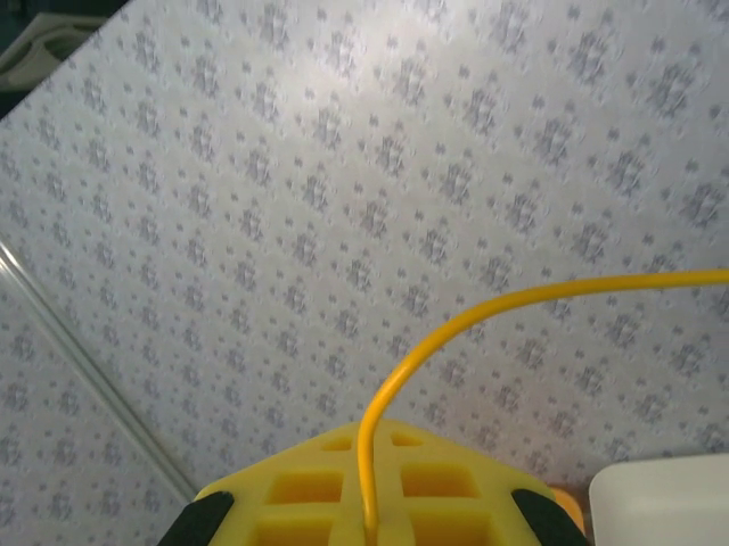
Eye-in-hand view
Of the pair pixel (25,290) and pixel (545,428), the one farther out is pixel (25,290).
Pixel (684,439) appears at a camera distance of 0.602m.
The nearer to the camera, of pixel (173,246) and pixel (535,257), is pixel (535,257).
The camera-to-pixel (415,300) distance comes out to 0.623m.
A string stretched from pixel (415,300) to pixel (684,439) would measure 0.413m.
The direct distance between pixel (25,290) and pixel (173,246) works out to 0.339m.
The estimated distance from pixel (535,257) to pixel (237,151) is 0.414m.
